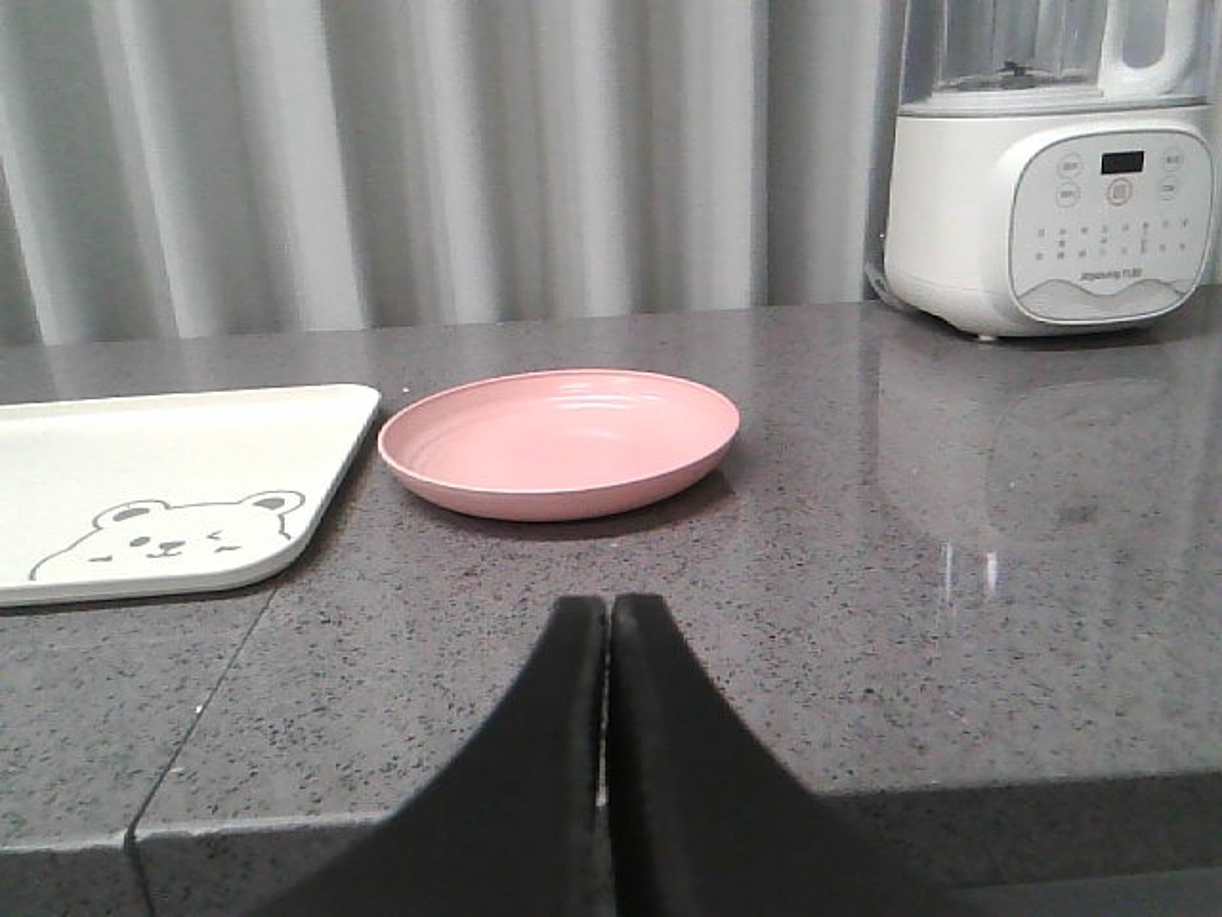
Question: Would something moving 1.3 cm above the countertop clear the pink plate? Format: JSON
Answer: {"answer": false}

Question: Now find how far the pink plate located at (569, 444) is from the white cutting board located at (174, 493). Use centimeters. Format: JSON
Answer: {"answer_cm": 21.1}

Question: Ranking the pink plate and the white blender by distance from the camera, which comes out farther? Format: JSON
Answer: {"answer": "white blender"}

